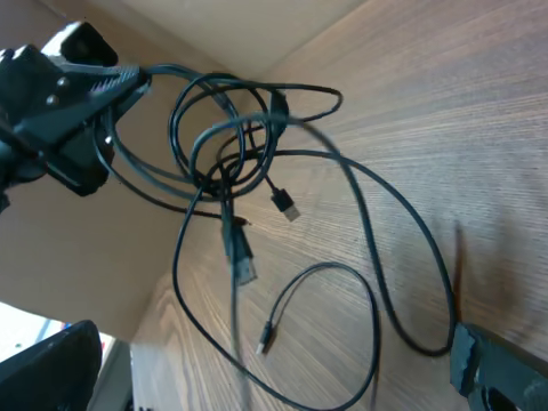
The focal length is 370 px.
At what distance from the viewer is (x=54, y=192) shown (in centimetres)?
90.9

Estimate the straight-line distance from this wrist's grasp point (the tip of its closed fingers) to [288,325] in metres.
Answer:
0.289

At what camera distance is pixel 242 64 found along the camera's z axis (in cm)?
94.3

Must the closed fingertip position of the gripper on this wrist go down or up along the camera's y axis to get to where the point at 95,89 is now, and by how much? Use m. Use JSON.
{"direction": "up", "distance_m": 0.112}

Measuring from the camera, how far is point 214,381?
18.32 inches

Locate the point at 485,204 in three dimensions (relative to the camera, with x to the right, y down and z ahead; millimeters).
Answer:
(135, 0, 232)

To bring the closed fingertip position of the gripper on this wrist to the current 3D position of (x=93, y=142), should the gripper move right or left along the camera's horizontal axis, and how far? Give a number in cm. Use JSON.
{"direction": "left", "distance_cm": 12.7}

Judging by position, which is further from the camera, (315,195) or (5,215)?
(5,215)

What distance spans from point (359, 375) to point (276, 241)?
0.229m

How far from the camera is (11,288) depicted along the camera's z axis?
90.2 cm

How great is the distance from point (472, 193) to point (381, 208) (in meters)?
0.086

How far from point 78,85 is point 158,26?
789 mm

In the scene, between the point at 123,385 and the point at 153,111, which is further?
the point at 123,385

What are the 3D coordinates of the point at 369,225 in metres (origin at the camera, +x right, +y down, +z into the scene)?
(0.084, 0.017, 0.322)

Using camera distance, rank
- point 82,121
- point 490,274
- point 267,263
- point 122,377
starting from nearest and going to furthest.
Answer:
1. point 490,274
2. point 82,121
3. point 267,263
4. point 122,377

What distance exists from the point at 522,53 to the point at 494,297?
175 mm

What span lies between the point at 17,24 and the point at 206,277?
2.497 ft

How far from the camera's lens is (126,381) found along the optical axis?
209.6cm

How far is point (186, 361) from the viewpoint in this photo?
1.904ft

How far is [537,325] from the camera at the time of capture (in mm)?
179

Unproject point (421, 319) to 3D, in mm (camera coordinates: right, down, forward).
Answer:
(97, 74, 239)

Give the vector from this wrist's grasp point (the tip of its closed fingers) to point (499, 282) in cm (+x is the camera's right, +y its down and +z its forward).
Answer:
(12.5, 0.9, 10.9)

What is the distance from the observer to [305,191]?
46.4 cm

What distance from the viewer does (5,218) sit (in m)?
0.886

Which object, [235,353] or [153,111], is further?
[153,111]

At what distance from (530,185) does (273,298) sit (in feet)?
0.932

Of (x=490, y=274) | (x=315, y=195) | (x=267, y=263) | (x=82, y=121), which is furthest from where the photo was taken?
(x=267, y=263)
